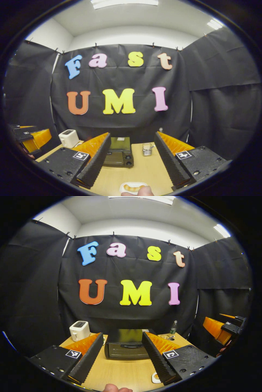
> In terms of distance from the camera, does the bottle seen at (173, 327) exceed the surface at (179, 323)?
no
> Need the camera-distance difference: the surface at (179, 257) minus the black electric oven seen at (126, 344). Use a full sentence.
Along the optical axis, the surface at (179, 257) is offset behind the black electric oven seen at (126, 344) by 0.574 meters.
> Give me the range from the camera to the surface at (181, 333). Use a full sentence.
The z-distance from the camera to the surface at (181, 333) is 0.894 meters.
